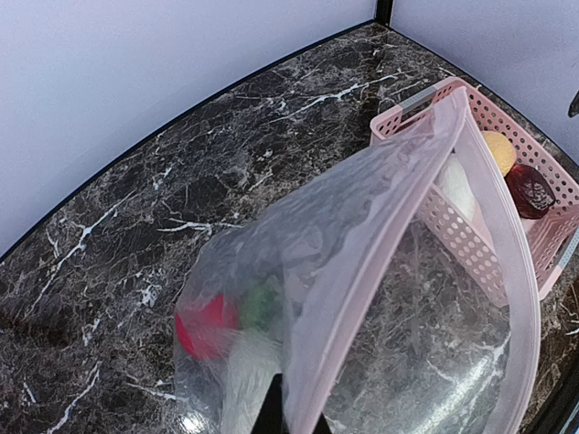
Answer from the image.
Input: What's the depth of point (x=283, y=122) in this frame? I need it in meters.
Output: ~0.489 meters
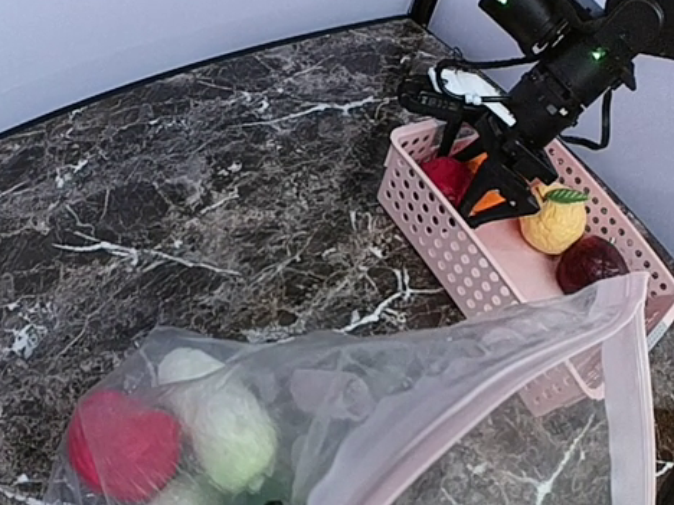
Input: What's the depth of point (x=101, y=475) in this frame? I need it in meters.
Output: ~0.260 meters
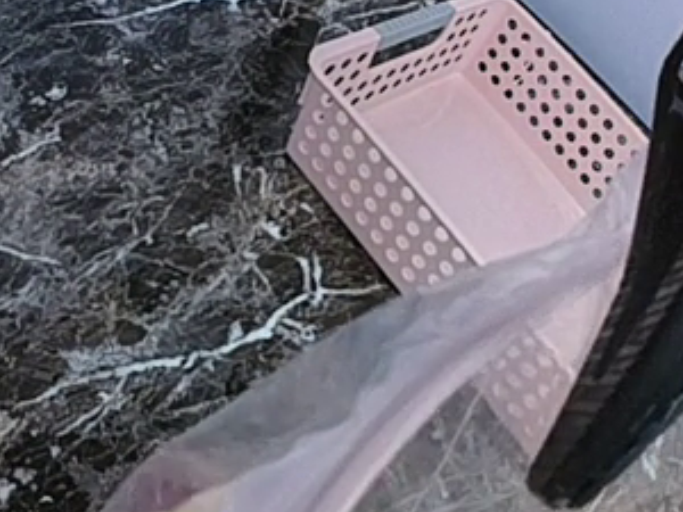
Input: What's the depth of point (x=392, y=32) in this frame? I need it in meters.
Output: ~0.486 meters
